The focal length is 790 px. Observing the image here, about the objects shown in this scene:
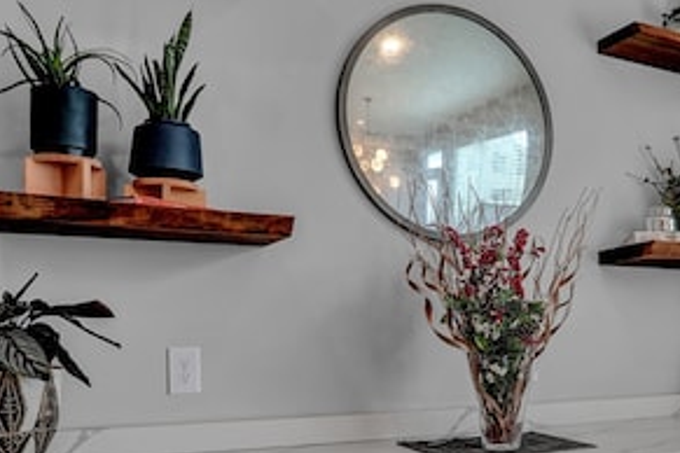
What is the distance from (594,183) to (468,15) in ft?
2.24

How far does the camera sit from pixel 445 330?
2.32m

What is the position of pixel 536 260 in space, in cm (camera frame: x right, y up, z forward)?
(63, -11, 250)

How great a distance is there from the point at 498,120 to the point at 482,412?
38.1 inches

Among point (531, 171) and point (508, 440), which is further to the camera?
point (531, 171)

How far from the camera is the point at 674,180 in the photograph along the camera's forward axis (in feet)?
8.75

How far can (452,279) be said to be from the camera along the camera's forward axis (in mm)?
2297

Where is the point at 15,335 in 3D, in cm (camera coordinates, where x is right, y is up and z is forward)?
(-62, -22, 169)

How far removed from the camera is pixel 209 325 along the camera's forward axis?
214 centimetres

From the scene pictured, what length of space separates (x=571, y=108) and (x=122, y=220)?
4.88 ft

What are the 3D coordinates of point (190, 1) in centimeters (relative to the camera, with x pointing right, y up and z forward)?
(-36, 57, 225)

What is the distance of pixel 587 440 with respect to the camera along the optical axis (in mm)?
2081

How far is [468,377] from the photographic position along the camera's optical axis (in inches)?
92.6

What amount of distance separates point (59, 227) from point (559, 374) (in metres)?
1.49

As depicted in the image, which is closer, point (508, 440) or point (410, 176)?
point (508, 440)

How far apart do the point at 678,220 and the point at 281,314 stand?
1435 millimetres

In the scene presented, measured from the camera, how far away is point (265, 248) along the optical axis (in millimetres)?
2210

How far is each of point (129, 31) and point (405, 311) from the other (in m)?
1.01

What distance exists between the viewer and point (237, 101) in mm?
2238

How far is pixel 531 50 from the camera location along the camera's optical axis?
2.59 m

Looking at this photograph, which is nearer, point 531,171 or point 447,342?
point 447,342
